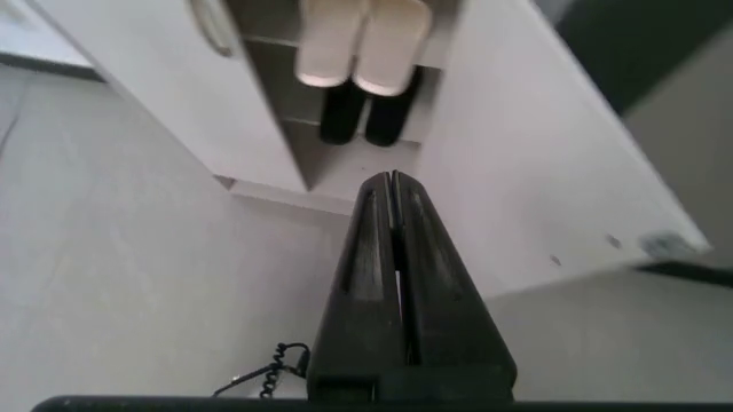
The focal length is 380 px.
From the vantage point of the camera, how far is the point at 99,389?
825 mm

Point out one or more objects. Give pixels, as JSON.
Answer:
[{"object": "coiled cable", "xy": [277, 354]}, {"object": "open door", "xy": [538, 149]}]

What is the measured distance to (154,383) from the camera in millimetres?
829
